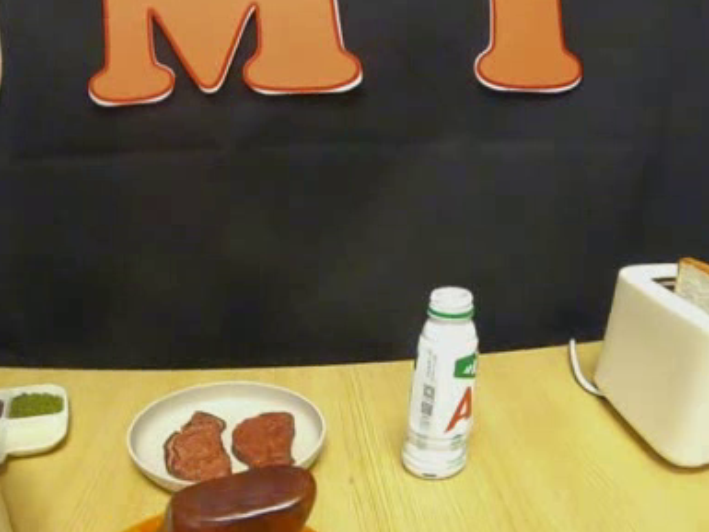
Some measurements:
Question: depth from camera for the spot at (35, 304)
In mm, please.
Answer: 812 mm, roughly.

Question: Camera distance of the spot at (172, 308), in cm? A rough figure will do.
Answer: About 82 cm.

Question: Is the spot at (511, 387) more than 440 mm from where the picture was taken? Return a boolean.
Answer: true

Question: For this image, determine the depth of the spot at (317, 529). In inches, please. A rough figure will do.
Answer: It's about 18 in away.

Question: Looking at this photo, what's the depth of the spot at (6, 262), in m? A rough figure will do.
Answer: 0.79 m from the camera.

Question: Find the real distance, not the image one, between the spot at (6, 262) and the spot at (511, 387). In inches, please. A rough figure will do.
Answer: Best guess: 29 in.

